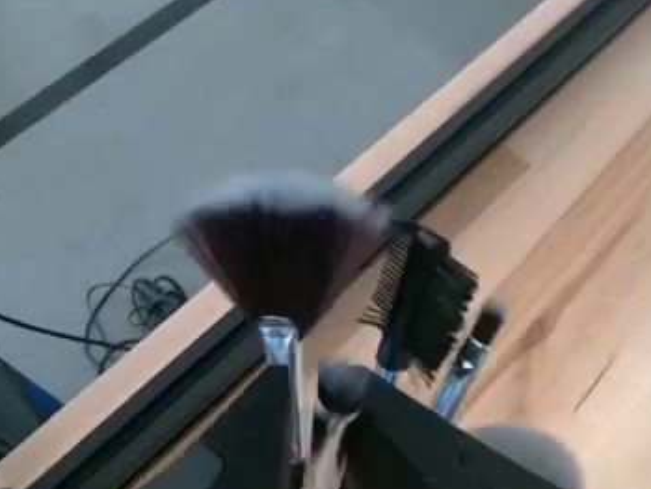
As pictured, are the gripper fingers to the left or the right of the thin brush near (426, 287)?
Left.
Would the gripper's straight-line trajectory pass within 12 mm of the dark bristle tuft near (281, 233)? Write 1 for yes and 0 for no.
0
